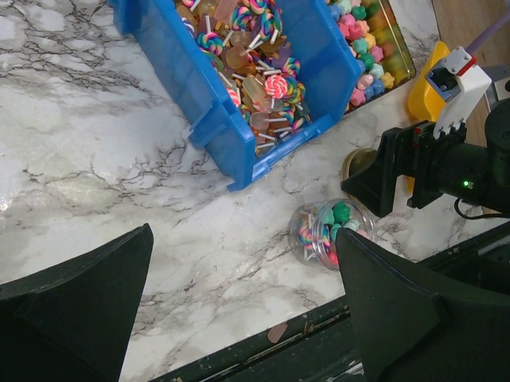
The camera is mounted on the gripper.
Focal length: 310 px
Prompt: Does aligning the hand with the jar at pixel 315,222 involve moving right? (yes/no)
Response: yes

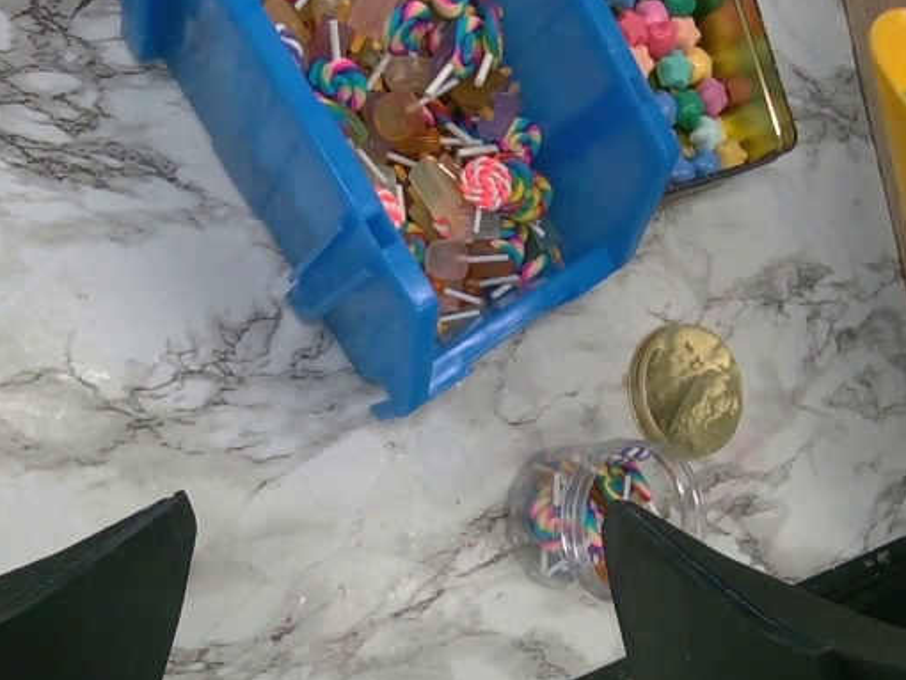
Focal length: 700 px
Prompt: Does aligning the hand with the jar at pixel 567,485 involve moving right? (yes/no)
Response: yes

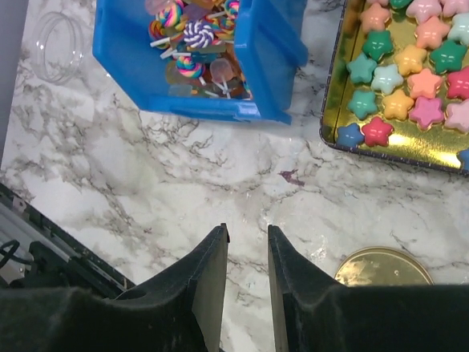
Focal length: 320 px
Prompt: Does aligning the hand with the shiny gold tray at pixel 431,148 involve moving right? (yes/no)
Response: yes

